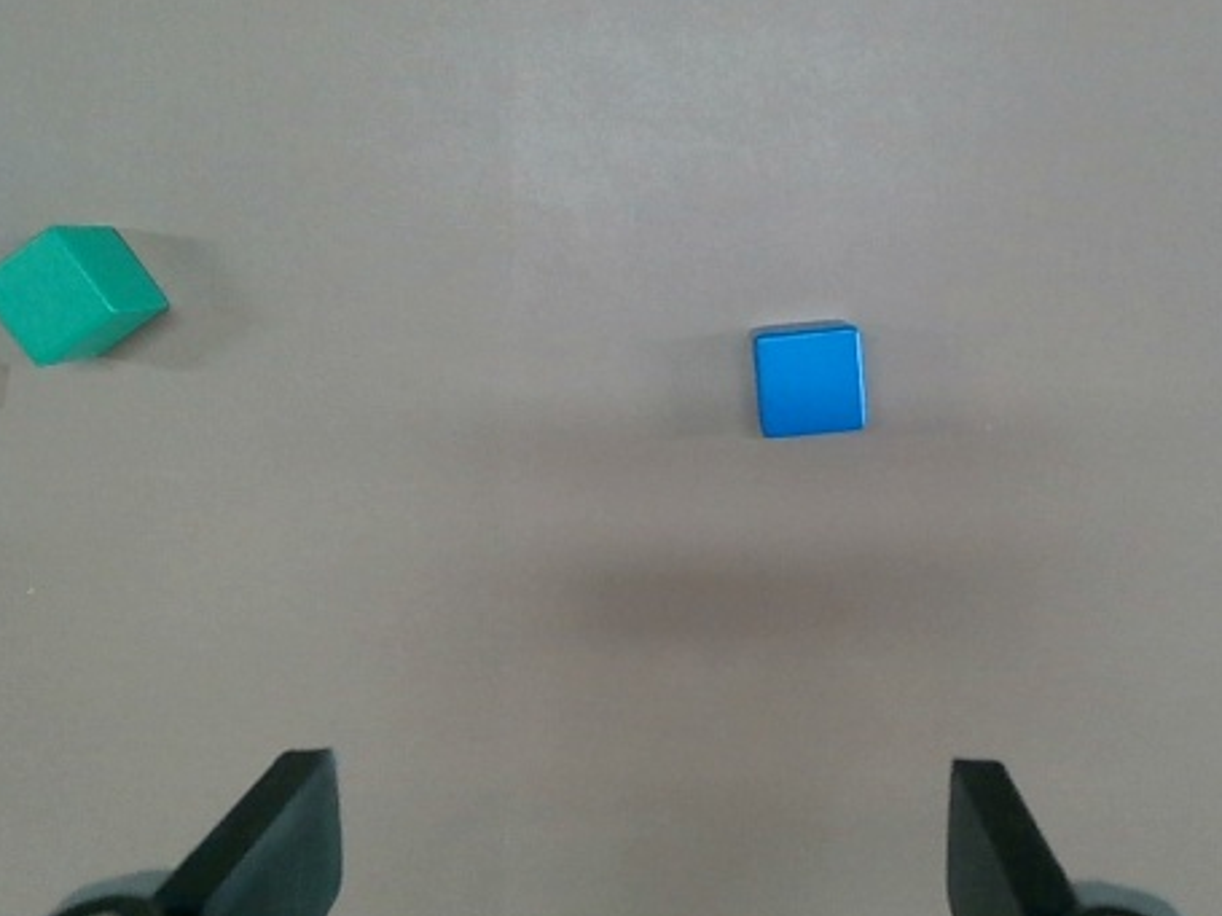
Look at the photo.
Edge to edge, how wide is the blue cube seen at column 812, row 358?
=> That'd be about 5.1 centimeters.
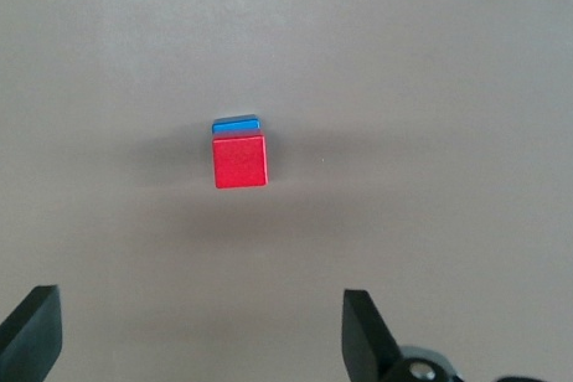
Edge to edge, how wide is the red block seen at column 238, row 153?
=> That'd be about 5.1 centimeters.
